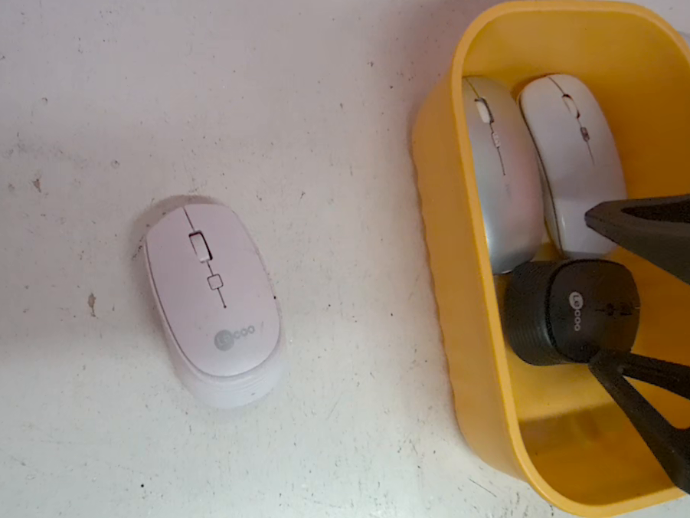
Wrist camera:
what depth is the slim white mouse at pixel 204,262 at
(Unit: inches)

Depth: 9.9 inches.

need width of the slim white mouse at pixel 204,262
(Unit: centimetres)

I'd put it at 5.6 centimetres.

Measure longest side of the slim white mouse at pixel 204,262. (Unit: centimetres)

Estimated 9.9 centimetres.

